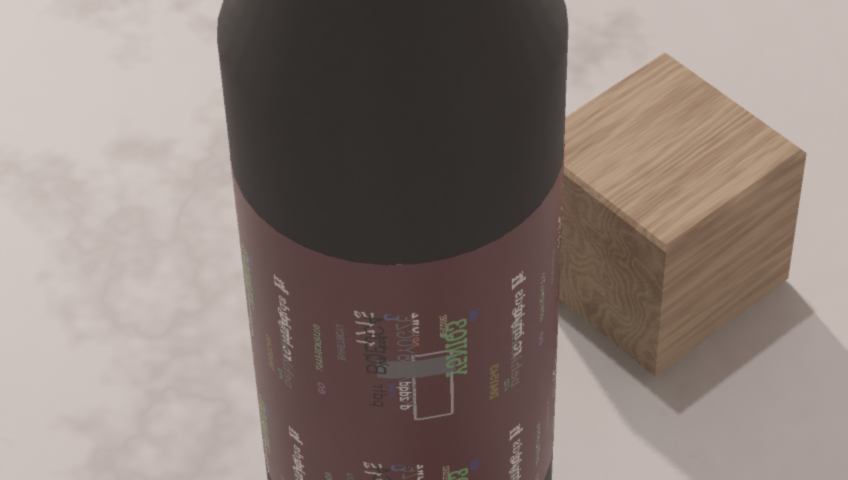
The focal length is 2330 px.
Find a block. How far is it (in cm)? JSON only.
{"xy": [673, 211], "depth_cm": 64.1}
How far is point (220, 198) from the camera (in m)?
0.725
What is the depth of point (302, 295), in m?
0.522
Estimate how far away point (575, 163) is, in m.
0.654
